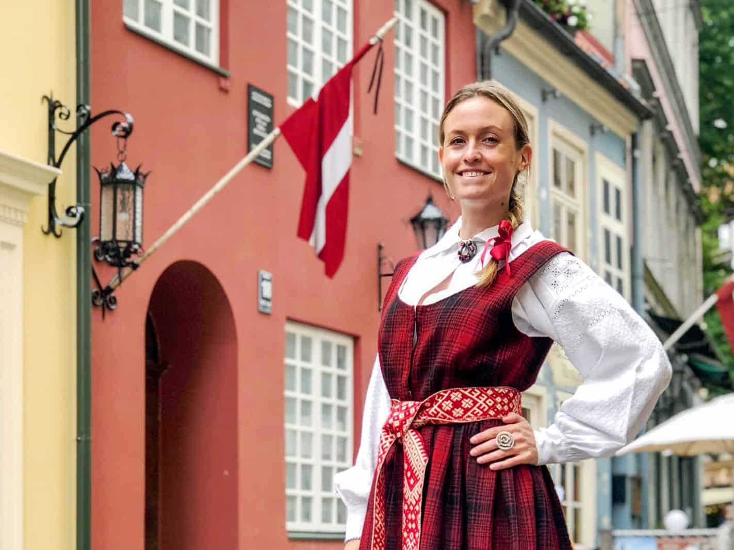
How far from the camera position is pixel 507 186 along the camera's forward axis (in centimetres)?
386

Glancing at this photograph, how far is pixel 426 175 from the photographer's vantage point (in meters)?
13.6

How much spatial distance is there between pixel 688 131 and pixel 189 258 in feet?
75.7

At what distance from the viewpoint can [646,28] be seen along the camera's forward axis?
26.0 metres

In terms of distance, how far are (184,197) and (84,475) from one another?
195cm

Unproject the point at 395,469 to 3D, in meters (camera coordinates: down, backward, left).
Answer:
(0.45, -3.83, -0.06)

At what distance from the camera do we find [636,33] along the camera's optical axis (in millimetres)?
25008

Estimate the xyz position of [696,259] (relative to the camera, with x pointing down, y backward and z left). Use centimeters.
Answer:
(-32, -3406, -671)

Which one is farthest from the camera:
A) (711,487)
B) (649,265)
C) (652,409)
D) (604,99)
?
(711,487)

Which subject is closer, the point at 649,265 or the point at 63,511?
the point at 63,511

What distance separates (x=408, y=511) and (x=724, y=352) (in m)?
30.7

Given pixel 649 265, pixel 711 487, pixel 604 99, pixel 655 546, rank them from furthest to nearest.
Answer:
pixel 711 487, pixel 649 265, pixel 604 99, pixel 655 546

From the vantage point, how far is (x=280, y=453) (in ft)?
35.3

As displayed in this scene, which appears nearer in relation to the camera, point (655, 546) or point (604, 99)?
point (655, 546)

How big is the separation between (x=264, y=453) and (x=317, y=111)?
2.39 metres

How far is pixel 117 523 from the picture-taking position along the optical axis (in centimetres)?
886

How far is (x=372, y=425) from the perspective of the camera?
4.05 m

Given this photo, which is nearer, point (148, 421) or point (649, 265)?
point (148, 421)

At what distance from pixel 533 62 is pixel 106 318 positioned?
888cm

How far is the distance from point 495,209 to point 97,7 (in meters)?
5.40

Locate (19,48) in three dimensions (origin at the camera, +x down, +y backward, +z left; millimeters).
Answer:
(-1110, -8205, 1701)

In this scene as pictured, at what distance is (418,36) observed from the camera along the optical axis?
13.8m

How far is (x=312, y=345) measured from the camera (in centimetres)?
1152
